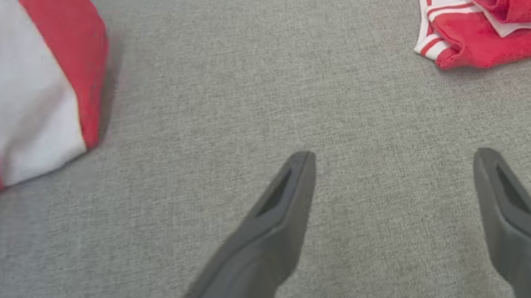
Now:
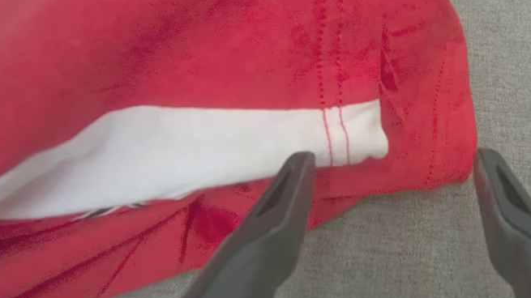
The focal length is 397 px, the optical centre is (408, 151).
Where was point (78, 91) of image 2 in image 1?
out of view
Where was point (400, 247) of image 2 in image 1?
[236, 51]
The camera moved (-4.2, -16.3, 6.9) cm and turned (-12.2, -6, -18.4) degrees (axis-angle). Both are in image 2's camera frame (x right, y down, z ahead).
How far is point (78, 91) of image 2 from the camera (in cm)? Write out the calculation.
Match in image 1: out of view, so can't triangulate
Depth by eye ≈ 10.4 cm
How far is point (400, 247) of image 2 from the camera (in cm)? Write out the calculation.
Match in image 1: (236, 51)
Lens distortion: small
Without the rotation = (236, 51) rotated by (12.2, 6, 18.4) degrees = (325, -86)
Parallax in y = -86 - 247 = -333 px
Pixels from centre = -86 - 151 = -237 px
Depth = (focal length × move down - pixels from centre × move ahead) / parallax = (397 × (-16.3) - (-237) × 6.9) / (-333) = (-6471.1 - (-1635.3)) / (-333) = -4835.8 / (-333) = 14.5 cm
